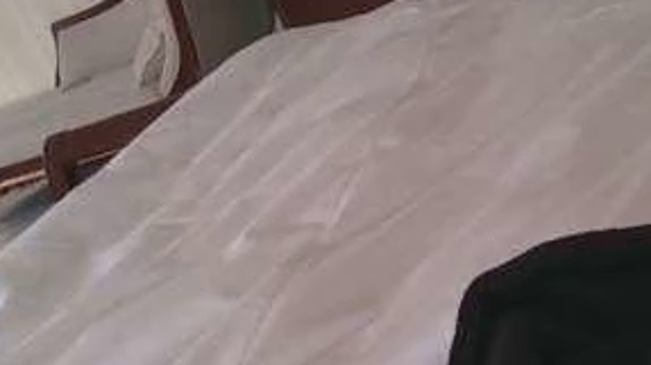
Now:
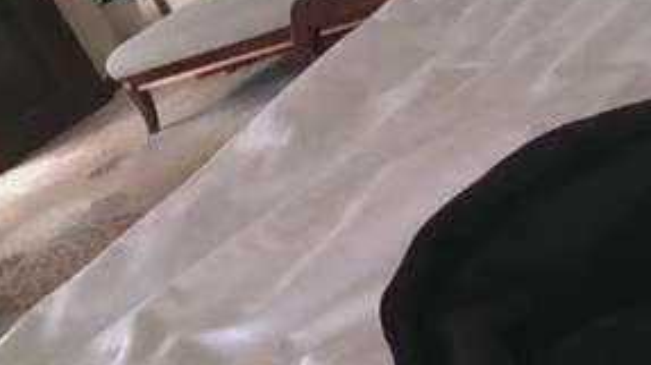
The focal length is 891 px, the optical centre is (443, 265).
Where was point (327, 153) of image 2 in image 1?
[39, 314]
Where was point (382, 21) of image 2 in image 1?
[113, 171]
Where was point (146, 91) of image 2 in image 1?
out of view
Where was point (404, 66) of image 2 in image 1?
[127, 220]
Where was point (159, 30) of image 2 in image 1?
out of view
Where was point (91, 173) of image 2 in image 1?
out of view
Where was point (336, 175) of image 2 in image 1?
[40, 341]
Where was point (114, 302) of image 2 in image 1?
out of view
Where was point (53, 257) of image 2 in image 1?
out of view
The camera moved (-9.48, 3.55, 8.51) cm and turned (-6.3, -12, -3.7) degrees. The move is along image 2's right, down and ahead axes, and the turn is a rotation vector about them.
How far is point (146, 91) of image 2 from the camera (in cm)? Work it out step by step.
Same point in image 1: out of view, so can't triangulate
Depth by eye ~ 386.0 cm
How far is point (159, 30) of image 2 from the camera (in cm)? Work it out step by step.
Same point in image 1: out of view, so can't triangulate
Depth by eye ~ 374.0 cm
